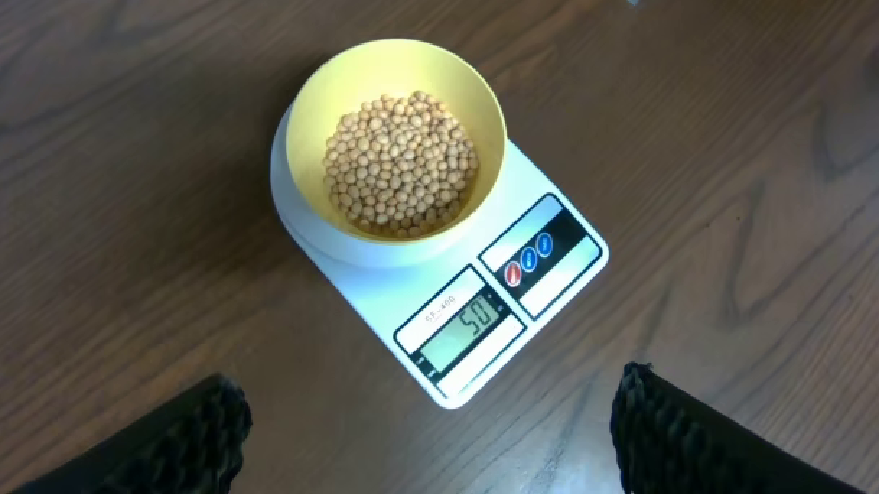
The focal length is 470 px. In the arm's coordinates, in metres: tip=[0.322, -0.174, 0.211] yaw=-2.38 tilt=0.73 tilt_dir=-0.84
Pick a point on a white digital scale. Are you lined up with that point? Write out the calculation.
White digital scale: at (453, 301)
Going straight down, the gripper lands at: (419, 376)
Gap right in the picture ≈ 0.021 m
Gap up in the picture ≈ 0.046 m
Picture right, in the arm's axes = (cos(yaw), sin(yaw)) = (cos(-2.38), sin(-2.38)) = (-0.724, -0.690)
Picture up, in the arm's axes = (-sin(yaw), cos(yaw)) = (0.690, -0.724)
Move = gap right * picture right + gap up * picture up = 0.021 * (-0.724, -0.690) + 0.046 * (0.690, -0.724) = (0.017, -0.048) m
Target = tip + move = (0.322, -0.174) + (0.017, -0.048) = (0.339, -0.222) m
Distance to move = sqrt(0.017^2 + (-0.048)^2) = 0.051 m
Lined up (within 0.02 m)? 0.051 >= 0.02, so no
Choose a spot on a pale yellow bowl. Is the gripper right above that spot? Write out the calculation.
Pale yellow bowl: at (393, 67)
Going straight down, the gripper lands at: (419, 376)
Gap right in the picture ≈ -0.019 m
Gap up in the picture ≈ 0.180 m
Picture right, in the arm's axes = (cos(yaw), sin(yaw)) = (cos(-2.38), sin(-2.38)) = (-0.724, -0.690)
Picture up, in the arm's axes = (-sin(yaw), cos(yaw)) = (0.690, -0.724)
Move = gap right * picture right + gap up * picture up = -0.019 * (-0.724, -0.690) + 0.180 * (0.690, -0.724) = (0.138, -0.117) m
Target = tip + move = (0.322, -0.174) + (0.138, -0.117) = (0.460, -0.291) m
Distance to move = sqrt(0.138^2 + (-0.117)^2) = 0.181 m
Lined up (within 0.02 m)? 0.181 >= 0.02, so no
